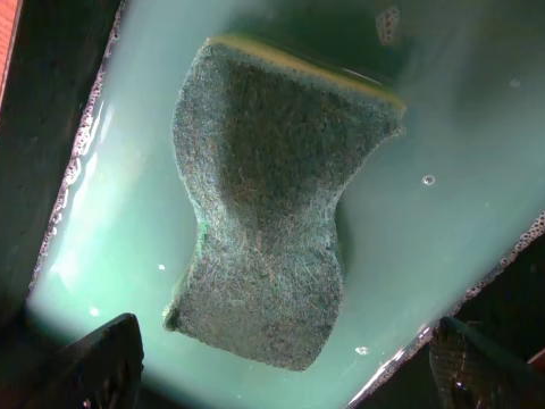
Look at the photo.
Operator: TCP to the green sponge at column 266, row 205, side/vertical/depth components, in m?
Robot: left by 0.007; up by 0.012; forward by 0.052
